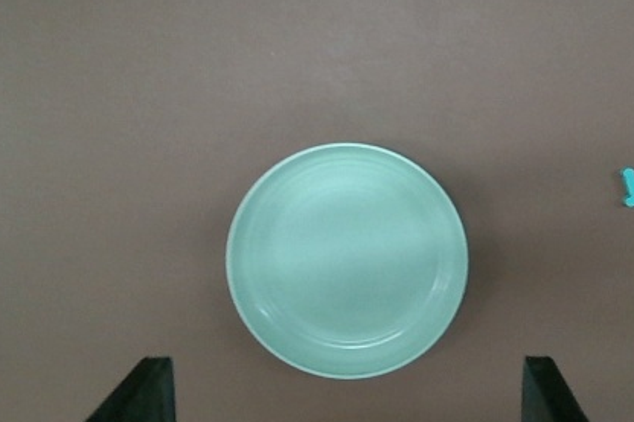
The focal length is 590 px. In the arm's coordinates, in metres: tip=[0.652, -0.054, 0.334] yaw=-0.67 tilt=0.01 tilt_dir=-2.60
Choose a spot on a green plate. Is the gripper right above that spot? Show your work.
Green plate: at (346, 246)
Where the gripper would land: (377, 180)
Offset right in the picture ≈ -0.028 m
Offset up in the picture ≈ -0.057 m
Picture right, in the arm's axes = (cos(yaw), sin(yaw)) = (cos(-0.67), sin(-0.67)) = (0.784, -0.621)
Picture up, in the arm's axes = (-sin(yaw), cos(yaw)) = (0.621, 0.784)
Move = offset right × picture right + offset up × picture up = -0.028 × (0.784, -0.621) + (-0.057) × (0.621, 0.784) = (-0.057, -0.027) m
New position = tip + move = (0.652, -0.054) + (-0.057, -0.027) = (0.595, -0.081) m
Length of the move = √((-0.057)² + (-0.027)²) = 0.063 m
Lined up (within 0.02 m)? 0.063 ≥ 0.02, so no
